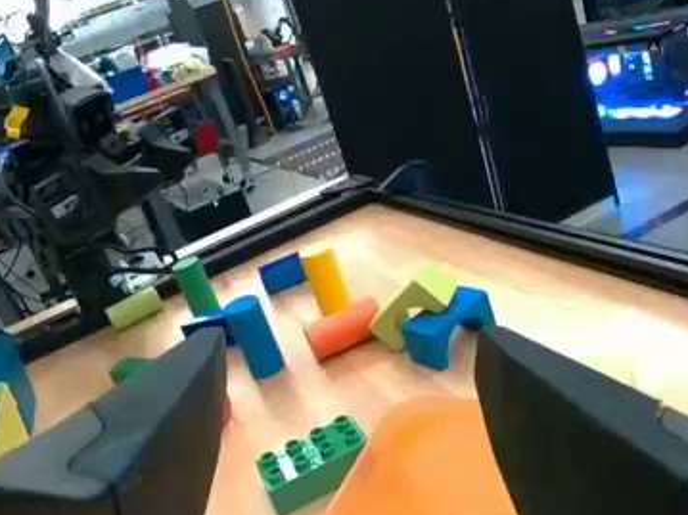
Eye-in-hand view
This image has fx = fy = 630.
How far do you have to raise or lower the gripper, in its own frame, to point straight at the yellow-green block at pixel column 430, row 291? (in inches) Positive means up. -5.1
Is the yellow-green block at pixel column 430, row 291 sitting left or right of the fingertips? right
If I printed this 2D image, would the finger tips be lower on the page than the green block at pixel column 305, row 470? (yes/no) no
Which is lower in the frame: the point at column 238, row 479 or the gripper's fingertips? the point at column 238, row 479
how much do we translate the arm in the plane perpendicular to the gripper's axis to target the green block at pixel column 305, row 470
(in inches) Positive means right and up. -0.2, -7.3
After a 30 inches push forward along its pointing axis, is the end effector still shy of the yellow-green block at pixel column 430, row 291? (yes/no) no
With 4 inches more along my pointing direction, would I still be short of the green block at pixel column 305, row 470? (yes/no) yes
